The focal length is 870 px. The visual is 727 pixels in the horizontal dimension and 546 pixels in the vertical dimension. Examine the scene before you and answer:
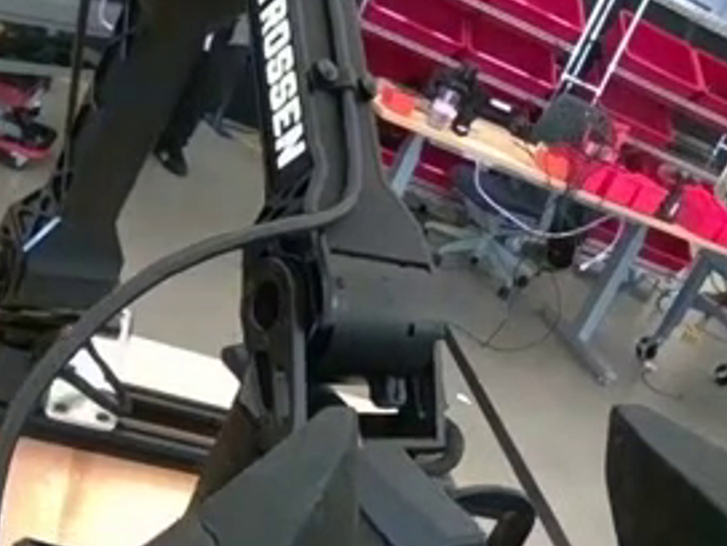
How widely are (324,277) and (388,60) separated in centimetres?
371.2

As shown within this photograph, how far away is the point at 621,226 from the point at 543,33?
1.11 metres

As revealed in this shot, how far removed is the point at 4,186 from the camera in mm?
2982

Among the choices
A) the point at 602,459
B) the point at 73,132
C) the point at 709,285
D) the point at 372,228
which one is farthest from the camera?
the point at 709,285

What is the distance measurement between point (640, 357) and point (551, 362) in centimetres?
64.5

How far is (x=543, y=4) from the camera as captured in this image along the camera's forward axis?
4214 mm

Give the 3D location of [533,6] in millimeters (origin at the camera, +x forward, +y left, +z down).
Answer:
(4100, -818, -1271)

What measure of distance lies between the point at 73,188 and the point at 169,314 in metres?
2.16

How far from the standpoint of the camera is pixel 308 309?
0.33m

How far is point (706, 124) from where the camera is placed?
4624mm

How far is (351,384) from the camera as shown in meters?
0.35

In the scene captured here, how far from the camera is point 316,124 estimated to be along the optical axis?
36.4 centimetres

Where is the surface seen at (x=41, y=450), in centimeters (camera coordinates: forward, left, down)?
(60.8, 22.5, 12.5)

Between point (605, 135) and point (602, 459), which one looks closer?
point (602, 459)

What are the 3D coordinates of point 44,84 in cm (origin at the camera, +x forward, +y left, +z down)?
(323.7, 117.9, -69.7)

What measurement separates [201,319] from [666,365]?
7.879ft

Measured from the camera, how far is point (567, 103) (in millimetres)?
3419

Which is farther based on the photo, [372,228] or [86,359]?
[86,359]

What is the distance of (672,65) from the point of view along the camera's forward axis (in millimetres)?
4635

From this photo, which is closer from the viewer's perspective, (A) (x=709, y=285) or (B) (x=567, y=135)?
(B) (x=567, y=135)

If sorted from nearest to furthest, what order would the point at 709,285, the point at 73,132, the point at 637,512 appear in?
the point at 637,512 → the point at 73,132 → the point at 709,285

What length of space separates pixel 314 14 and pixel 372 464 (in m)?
0.20

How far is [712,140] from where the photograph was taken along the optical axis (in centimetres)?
467.5
